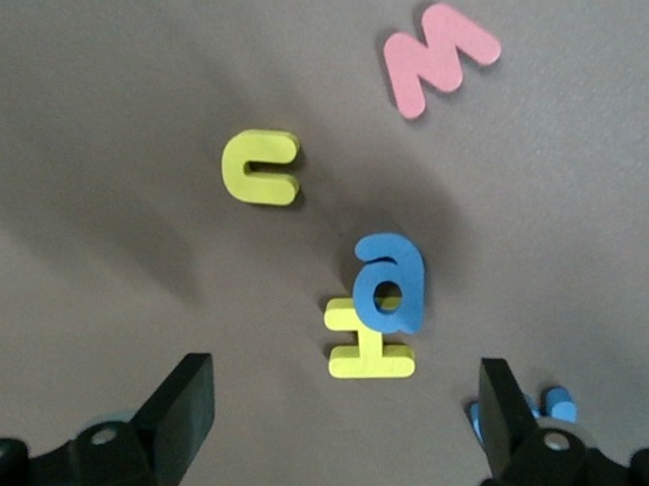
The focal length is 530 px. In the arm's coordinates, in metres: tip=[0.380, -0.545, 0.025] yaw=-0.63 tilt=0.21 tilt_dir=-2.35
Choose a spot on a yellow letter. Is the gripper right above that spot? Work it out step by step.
Yellow letter: pixel (368, 343)
Going straight down, the gripper lands at: (353, 342)
Offset right in the image ≈ 0.005 m
Offset up in the image ≈ 0.000 m
Image right, in the arm's axes = (cos(yaw), sin(yaw)) = (cos(-0.63), sin(-0.63)) = (0.808, -0.589)
Image up, in the arm's axes = (-sin(yaw), cos(yaw)) = (0.589, 0.808)
Move = offset right × image right + offset up × image up = 0.005 × (0.808, -0.589) + 0.000 × (0.589, 0.808) = (0.004, -0.003) m
Goal = tip + move = (0.380, -0.545) + (0.004, -0.003) = (0.384, -0.548) m
Length of the move = √(0.004² + (-0.003)²) = 0.005 m
Lined up (within 0.02 m)? 0.005 < 0.02, so yes
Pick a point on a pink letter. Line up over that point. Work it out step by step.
Pink letter: pixel (436, 56)
Going straight down, the gripper lands at: (353, 342)
Offset right in the image ≈ 0.029 m
Offset up in the image ≈ 0.099 m
Image right, in the arm's axes = (cos(yaw), sin(yaw)) = (cos(-0.63), sin(-0.63)) = (0.808, -0.589)
Image up, in the arm's axes = (-sin(yaw), cos(yaw)) = (0.589, 0.808)
Move = offset right × image right + offset up × image up = 0.029 × (0.808, -0.589) + 0.099 × (0.589, 0.808) = (0.082, 0.063) m
Goal = tip + move = (0.380, -0.545) + (0.082, 0.063) = (0.462, -0.482) m
Length of the move = √(0.082² + 0.063²) = 0.103 m
Lined up before moving (within 0.02 m)? 0.103 ≥ 0.02, so no
